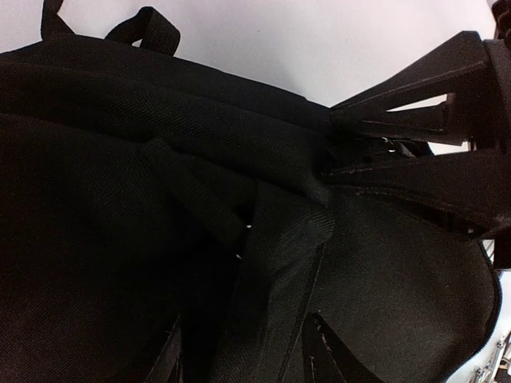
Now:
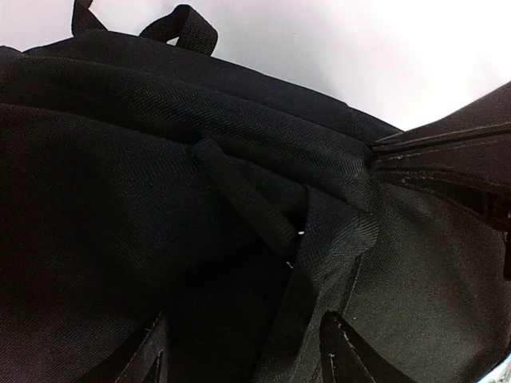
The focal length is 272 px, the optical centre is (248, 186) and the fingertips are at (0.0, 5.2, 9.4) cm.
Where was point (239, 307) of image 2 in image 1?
[195, 296]
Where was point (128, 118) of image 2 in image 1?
[88, 117]
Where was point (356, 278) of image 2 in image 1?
[318, 271]
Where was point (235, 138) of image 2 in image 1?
[188, 135]
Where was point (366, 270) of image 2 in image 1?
[328, 262]
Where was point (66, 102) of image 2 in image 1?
[30, 104]
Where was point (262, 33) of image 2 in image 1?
[226, 31]
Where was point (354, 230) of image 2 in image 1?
[306, 222]
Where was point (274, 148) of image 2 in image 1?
[226, 144]
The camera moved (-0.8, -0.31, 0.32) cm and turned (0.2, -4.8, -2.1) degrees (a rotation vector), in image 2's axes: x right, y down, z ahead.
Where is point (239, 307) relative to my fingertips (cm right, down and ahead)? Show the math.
Same point in image 1: (195, 296)
Lens distortion: too large to triangulate
Depth ≈ 9.6 cm
Right of the camera ≈ -0.3 cm
Down from the camera ≈ 4.6 cm
Offset = (right, down, depth) - fingertips = (-0.3, 4.6, 9.6) - (0.0, 5.2, 9.4) = (-0.3, -0.6, 0.2) cm
If I closed now, would that point be between the fingertips? yes
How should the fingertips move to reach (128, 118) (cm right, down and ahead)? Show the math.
Same point in image 1: (88, 117)
Lens distortion: too large to triangulate
Depth ≈ 9.6 cm
Right of the camera ≈ -4.6 cm
Down from the camera ≈ -2.6 cm
Offset = (right, down, depth) - fingertips = (-4.6, -2.6, 9.6) - (0.0, 5.2, 9.4) = (-4.6, -7.8, 0.2) cm
If I closed now, would that point be between the fingertips? no
